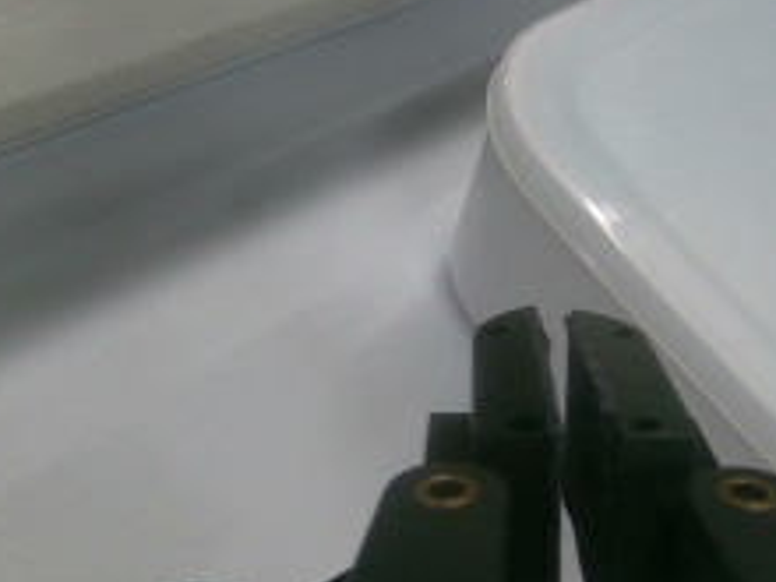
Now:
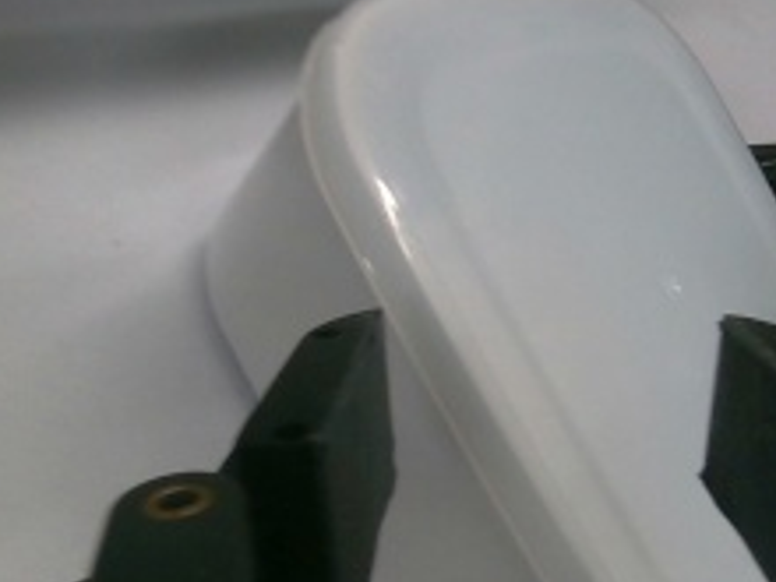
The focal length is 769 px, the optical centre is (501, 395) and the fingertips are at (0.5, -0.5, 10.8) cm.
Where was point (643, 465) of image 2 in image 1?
out of view
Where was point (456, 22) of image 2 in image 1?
[597, 29]
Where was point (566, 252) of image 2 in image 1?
[731, 186]
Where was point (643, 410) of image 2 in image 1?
out of view
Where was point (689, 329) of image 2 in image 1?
out of view
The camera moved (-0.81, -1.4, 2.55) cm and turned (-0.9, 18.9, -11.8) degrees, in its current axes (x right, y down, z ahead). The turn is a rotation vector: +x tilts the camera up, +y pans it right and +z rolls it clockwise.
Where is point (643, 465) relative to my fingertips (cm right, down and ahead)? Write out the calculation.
Same point in image 1: out of view, so can't triangulate
Depth by eye ≈ 11.8 cm
Right of the camera = (x - centre x) · depth / focal length = (643 - 501) · 11.8 / 769 = 2.2 cm
Down from the camera = (y - centre y) · depth / focal length = (465 - 395) · 11.8 / 769 = 1.1 cm
From the fingertips = (right, down, depth) - fingertips = (2.2, 1.1, 11.8) - (0.5, -0.5, 10.8) = (1.7, 1.6, 1.0) cm
Between the fingers? maybe
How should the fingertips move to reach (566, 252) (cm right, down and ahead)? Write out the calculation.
Same point in image 1: (731, 186)
Lens distortion: small
With the camera's turn undone = (731, 186) rotated by (0.9, -18.9, 11.8) degrees = (510, 207)
Disparity in x = 510 - 566 = -56 px
Pixels from centre = 510 - 501 = 9 px
Depth = (focal length · move right - pixels from centre · move ahead) / disparity = (769 · (-0.81) - 9 · 2.55) / (-56) = (-622.89 - 22.95) / (-56) = -645.84 / (-56) = 11.5 cm
Right of the camera = (x - centre x) · depth / focal length = (566 - 501) · 11.5 / 769 = 1.0 cm
Down from the camera = (y - centre y) · depth / focal length = (252 - 395) · 11.5 / 769 = -2.1 cm
From the fingertips = (right, down, depth) - fingertips = (1.0, -2.1, 11.5) - (0.5, -0.5, 10.8) = (0.5, -1.6, 0.7) cm
Between the fingers? maybe
